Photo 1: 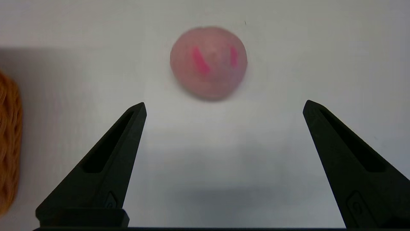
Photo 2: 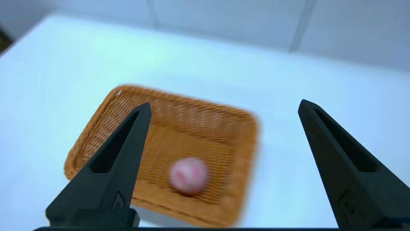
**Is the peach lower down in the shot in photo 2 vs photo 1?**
Yes.

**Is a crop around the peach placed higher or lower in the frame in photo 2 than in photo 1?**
Lower.

